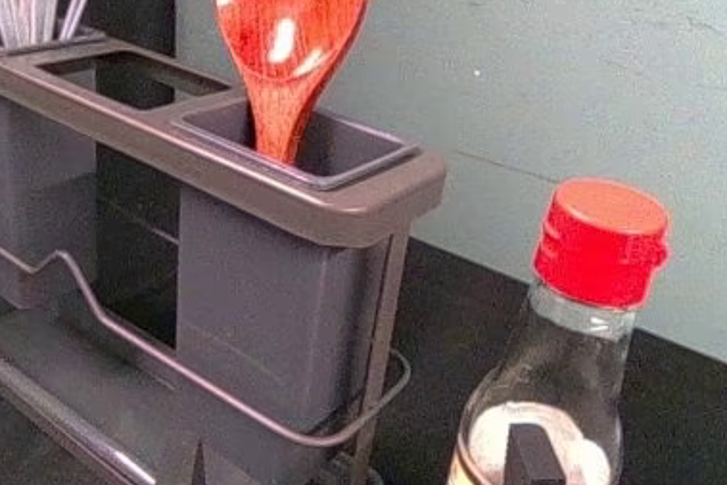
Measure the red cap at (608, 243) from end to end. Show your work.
True size ≈ 3.0 cm
Endpoints: (544, 228), (665, 258)
Size in the image = √((665 − 544)² + (258 − 228)²) = 125 px
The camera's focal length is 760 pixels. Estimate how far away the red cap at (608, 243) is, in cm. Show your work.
Depth = focal length × true size / size in the image = 760 × 3.0 / 125 = 18.2 cm
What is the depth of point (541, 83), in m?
0.746
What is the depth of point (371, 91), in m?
0.863
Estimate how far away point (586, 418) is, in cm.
20.6
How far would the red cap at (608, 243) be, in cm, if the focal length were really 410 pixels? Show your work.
Depth = focal length × true size / size in the image = 410 × 3.0 / 125 = 9.8 cm
